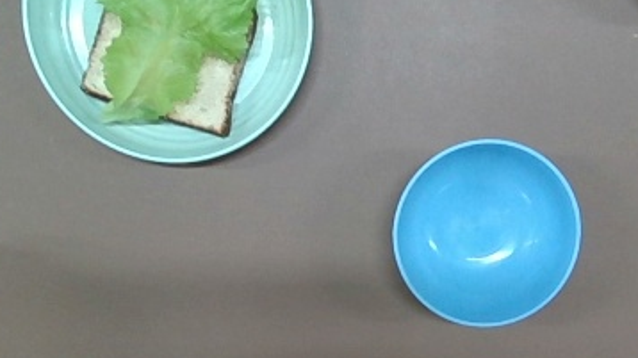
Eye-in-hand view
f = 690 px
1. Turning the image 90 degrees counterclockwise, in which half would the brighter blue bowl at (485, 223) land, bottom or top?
top
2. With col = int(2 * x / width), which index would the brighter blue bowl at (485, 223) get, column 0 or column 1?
column 1
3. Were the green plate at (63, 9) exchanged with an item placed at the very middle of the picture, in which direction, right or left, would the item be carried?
left
